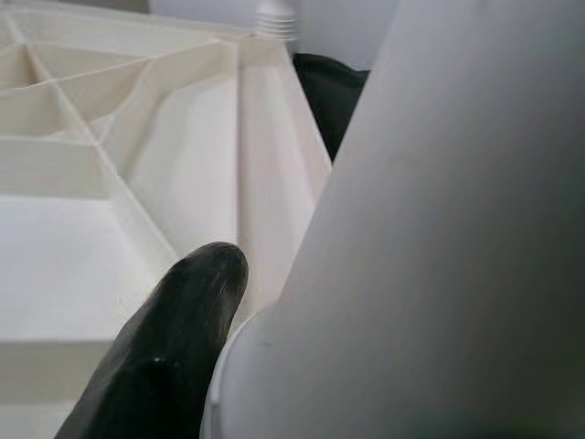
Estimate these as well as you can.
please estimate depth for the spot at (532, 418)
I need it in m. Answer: Seen from the camera, the spot at (532, 418) lies at a depth of 0.078 metres.
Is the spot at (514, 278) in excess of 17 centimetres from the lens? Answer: no
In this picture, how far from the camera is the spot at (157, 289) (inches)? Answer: Relative to the camera, the spot at (157, 289) sits at a depth of 3.0 inches.
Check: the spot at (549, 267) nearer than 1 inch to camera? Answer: no
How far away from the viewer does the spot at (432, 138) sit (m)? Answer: The spot at (432, 138) sits 0.080 metres from the camera.
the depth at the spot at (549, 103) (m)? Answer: Looking through the camera, the spot at (549, 103) is about 0.064 metres away.
